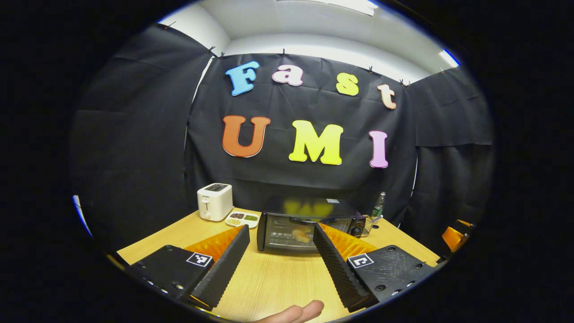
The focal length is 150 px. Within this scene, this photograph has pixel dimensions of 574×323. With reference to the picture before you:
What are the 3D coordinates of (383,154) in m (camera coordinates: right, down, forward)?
(0.670, -0.075, 0.813)

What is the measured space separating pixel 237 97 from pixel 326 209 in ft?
3.02

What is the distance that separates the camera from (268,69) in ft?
2.79

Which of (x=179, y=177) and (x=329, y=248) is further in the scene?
(x=179, y=177)

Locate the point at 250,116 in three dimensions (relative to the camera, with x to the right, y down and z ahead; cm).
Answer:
(-21.6, -34.0, 84.5)

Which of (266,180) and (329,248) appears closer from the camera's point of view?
(329,248)

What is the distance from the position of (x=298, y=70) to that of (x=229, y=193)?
1048 mm

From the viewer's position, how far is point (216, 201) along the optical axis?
0.53 meters

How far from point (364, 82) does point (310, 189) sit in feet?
3.45

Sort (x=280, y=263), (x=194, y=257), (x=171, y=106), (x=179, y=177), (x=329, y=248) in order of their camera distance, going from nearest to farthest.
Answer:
(x=194, y=257), (x=329, y=248), (x=280, y=263), (x=171, y=106), (x=179, y=177)

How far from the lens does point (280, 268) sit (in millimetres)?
311

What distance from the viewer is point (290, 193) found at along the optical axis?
82.4 centimetres

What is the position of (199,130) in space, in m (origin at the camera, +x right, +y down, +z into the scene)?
(-0.553, -0.244, 0.784)

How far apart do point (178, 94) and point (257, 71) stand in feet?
1.96

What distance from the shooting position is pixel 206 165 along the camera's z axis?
79.7 centimetres

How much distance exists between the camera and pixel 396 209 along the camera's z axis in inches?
29.83

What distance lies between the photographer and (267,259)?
0.35 m

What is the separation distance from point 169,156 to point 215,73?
2.520ft

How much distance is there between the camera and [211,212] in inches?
20.33

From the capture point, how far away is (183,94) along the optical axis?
25.01 inches

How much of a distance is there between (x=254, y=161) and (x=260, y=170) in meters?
0.07

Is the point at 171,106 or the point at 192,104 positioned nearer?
the point at 171,106

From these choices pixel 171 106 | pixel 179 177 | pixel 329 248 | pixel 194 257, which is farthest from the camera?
pixel 179 177
